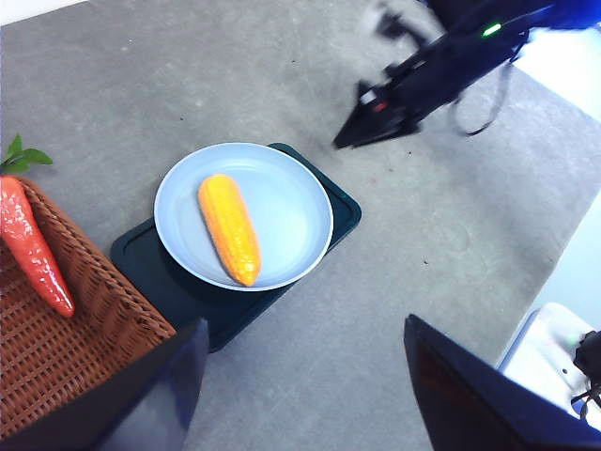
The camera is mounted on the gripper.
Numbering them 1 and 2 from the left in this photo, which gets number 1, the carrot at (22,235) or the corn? the carrot
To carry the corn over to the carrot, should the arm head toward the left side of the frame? yes
